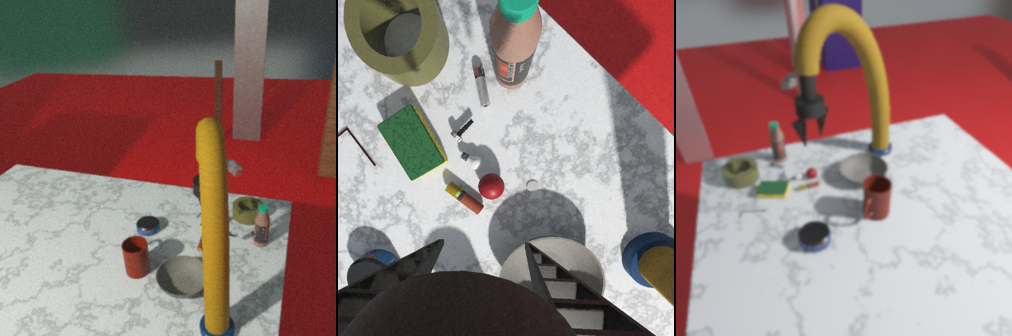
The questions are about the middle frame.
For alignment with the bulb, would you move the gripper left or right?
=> I'd say left.
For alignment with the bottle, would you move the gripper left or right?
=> I'd say right.
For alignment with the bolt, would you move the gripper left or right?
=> I'd say left.
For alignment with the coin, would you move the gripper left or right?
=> I'd say right.
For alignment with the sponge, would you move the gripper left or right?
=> I'd say left.
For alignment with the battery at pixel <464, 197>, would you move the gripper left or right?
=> I'd say left.
